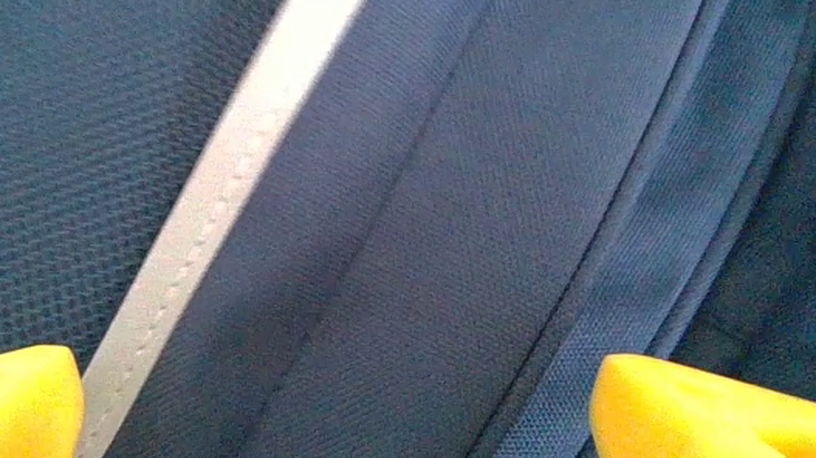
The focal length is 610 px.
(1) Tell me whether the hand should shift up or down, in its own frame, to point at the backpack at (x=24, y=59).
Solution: Up.
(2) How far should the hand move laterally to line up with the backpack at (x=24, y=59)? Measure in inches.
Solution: Left by 2.0 inches.
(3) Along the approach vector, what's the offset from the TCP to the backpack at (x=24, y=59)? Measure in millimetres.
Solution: 26 millimetres.
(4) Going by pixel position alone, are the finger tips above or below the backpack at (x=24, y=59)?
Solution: Below.
